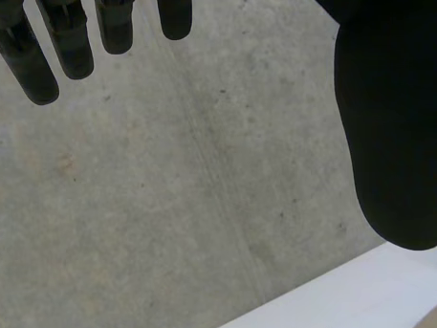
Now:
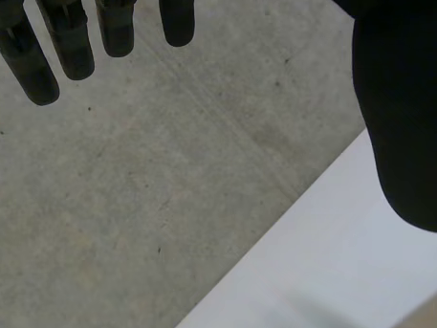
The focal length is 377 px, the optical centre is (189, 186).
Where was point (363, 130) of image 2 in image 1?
[332, 269]
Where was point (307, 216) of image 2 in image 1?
[266, 323]
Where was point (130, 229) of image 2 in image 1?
[136, 282]
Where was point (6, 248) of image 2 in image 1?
[43, 263]
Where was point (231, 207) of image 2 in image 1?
[215, 291]
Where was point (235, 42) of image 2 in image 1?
[263, 175]
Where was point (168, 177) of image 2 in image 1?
[179, 254]
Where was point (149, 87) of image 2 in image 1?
[190, 185]
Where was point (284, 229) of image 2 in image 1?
[247, 324]
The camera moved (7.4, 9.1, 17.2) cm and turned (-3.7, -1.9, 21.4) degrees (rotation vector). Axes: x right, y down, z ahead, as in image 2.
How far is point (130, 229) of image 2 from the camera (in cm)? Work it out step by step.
Same point in image 1: (136, 282)
Lens distortion: small
Without the rotation = (136, 282) rotated by (3.7, 1.9, -21.4) degrees = (183, 267)
Disparity in x = 183 − 130 = 53 px
Pixels from centre = 183 − 189 = -6 px
Depth = (focal length × move right − pixels from centre × move ahead) ÷ disparity = (377 × 7.4 − (-6) × 17.2) ÷ 53 = (2789.8 − (-103.2)) ÷ 53 = 2893 ÷ 53 = 54.6 cm
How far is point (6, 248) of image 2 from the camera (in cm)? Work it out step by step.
Same point in image 1: (43, 263)
Lens distortion: small
Without the rotation = (43, 263) rotated by (3.7, 1.9, -21.4) degrees = (92, 282)
Disparity in x = 92 − 6 = 86 px
Pixels from centre = 92 − 189 = -97 px
Depth = (focal length × move right − pixels from centre × move ahead) ÷ disparity = (377 × 7.4 − (-97) × 17.2) ÷ 86 = (2789.8 − (-1668.4)) ÷ 86 = 4458.2 ÷ 86 = 51.8 cm
